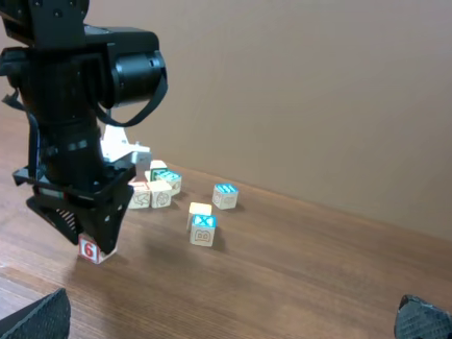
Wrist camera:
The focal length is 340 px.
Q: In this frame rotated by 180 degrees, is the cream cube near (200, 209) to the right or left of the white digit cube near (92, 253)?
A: Left.
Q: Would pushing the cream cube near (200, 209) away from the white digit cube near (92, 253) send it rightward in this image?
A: Yes.
